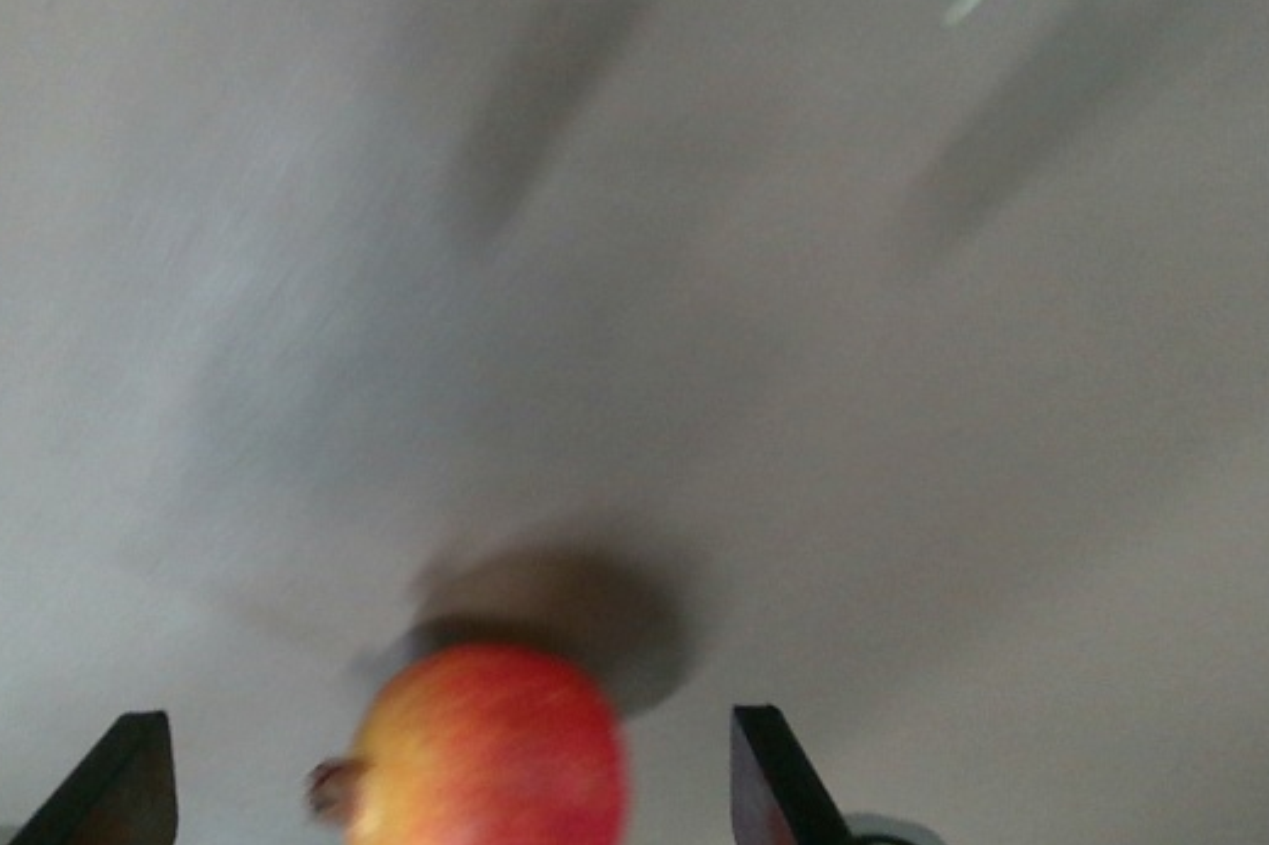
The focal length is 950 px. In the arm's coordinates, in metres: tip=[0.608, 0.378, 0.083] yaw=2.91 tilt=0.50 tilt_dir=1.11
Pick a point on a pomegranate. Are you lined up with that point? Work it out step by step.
Pomegranate: at (479, 792)
Where the gripper would land: (510, 433)
Error right in the picture ≈ -0.001 m
Error up in the picture ≈ -0.065 m
Picture right, in the arm's axes = (cos(yaw), sin(yaw)) = (cos(2.91), sin(2.91)) = (-0.973, 0.230)
Picture up, in the arm's axes = (-sin(yaw), cos(yaw)) = (-0.230, -0.973)
Move = error right * picture right + error up * picture up = -0.001 * (-0.973, 0.230) + (-0.065) * (-0.230, -0.973) = (0.016, 0.063) m
New position = tip + move = (0.608, 0.378) + (0.016, 0.063) = (0.624, 0.441) m
Distance to move = sqrt(0.016^2 + 0.063^2) = 0.065 m
Lined up (within 0.02 m)? 0.065 >= 0.02, so no
